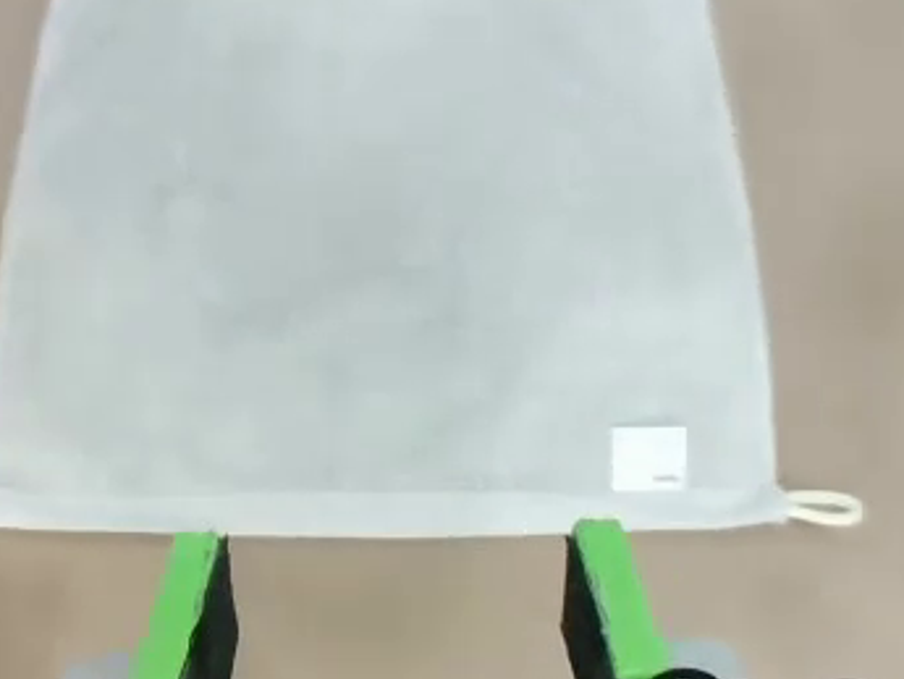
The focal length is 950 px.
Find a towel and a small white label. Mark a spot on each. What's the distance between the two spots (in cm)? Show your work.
Towel: at (378, 197), depth ≈ 43.6 cm
Small white label: at (651, 454), depth ≈ 38.9 cm
Gap across the image ≈ 16.2 cm
Depth gap = 43.6 - 38.9 = 4.7 cm
Total distance = sqrt(gap across the image^2 + depth gap^2) = sqrt(16.2^2 + 4.7^2) = 16.9 cm
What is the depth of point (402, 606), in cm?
37.0
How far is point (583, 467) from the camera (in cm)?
38.8
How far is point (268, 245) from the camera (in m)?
0.429
